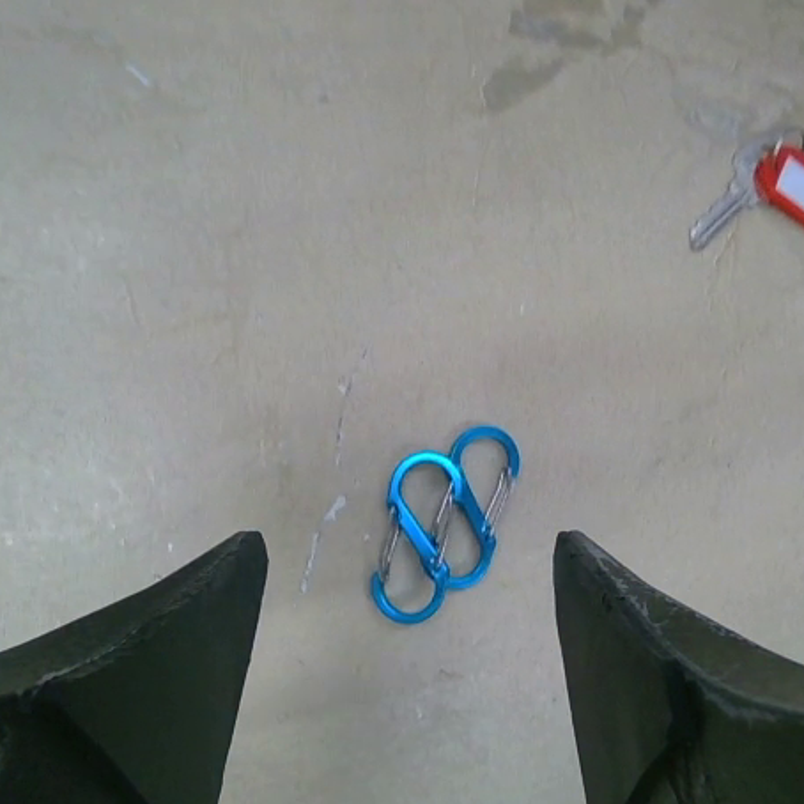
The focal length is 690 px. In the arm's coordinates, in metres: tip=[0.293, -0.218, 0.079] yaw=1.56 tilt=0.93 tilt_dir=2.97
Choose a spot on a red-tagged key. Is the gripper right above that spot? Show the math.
Red-tagged key: pixel (794, 181)
Going straight down, the gripper lands at: (371, 529)
Error right in the image ≈ 0.152 m
Error up in the image ≈ 0.124 m
Image right, in the arm's axes = (cos(yaw), sin(yaw)) = (cos(1.56), sin(1.56)) = (0.011, 1.000)
Image up, in the arm's axes = (-sin(yaw), cos(yaw)) = (-1.000, 0.011)
Move = error right × image right + error up × image up = 0.152 × (0.011, 1.000) + 0.124 × (-1.000, 0.011) = (-0.122, 0.153) m
Target = tip + move = (0.293, -0.218) + (-0.122, 0.153) = (0.171, -0.065) m
Length of the move = √((-0.122)² + 0.153²) = 0.196 m
Lined up (within 0.02 m)? 0.196 ≥ 0.02, so no
